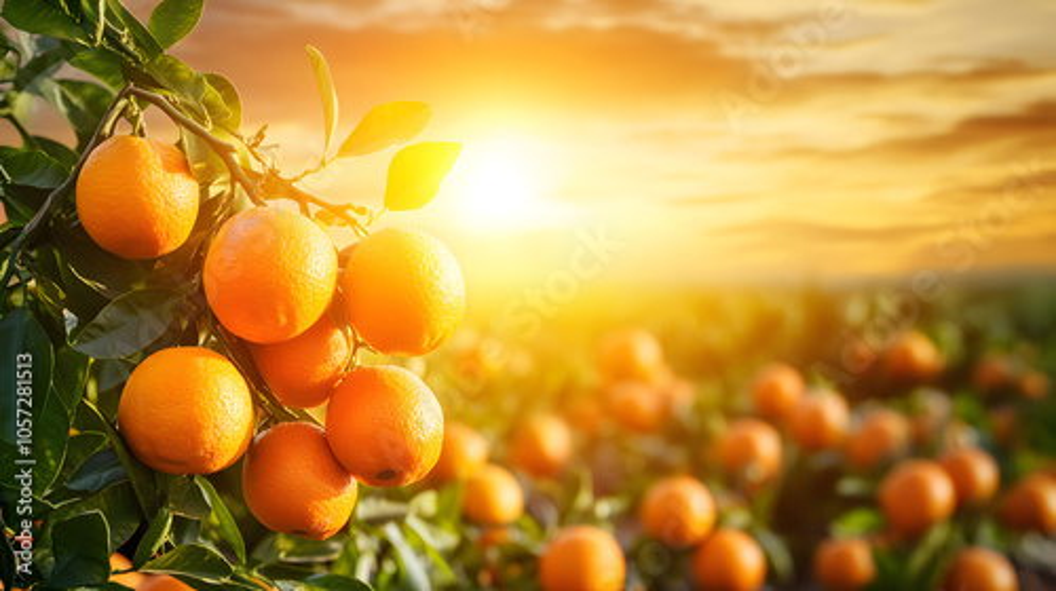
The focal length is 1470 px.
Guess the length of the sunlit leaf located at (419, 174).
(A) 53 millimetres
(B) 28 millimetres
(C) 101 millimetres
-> A
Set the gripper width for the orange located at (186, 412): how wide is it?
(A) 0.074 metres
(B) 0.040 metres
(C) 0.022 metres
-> A
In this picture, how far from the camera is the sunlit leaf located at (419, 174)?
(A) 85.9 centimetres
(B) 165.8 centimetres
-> A
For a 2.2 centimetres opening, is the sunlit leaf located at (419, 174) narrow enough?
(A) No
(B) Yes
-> A
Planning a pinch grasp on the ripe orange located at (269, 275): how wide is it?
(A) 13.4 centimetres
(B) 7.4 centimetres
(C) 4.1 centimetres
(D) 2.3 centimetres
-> B
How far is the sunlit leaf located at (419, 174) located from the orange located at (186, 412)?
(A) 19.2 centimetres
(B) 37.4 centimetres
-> A
